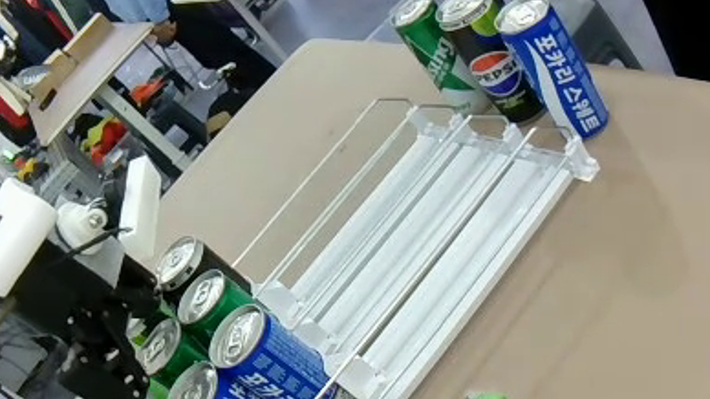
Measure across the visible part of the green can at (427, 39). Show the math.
Real span ≈ 13.5 cm
Edge pixels: (406, 0), (468, 112)
Apparent span = √((468 − 406)² + (112 − 0)²) = 128 px
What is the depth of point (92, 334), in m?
0.455
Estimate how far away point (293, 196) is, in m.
0.820
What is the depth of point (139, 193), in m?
0.424
